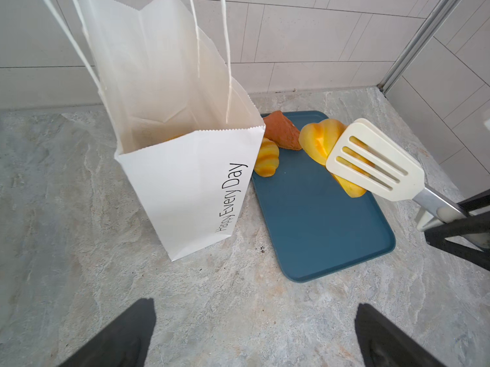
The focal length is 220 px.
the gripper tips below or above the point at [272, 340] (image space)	above
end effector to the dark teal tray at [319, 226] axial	0.30 m
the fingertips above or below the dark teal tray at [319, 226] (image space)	below
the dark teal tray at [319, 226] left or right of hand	right
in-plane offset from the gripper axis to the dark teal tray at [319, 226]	right by 0.13 m and down by 0.19 m
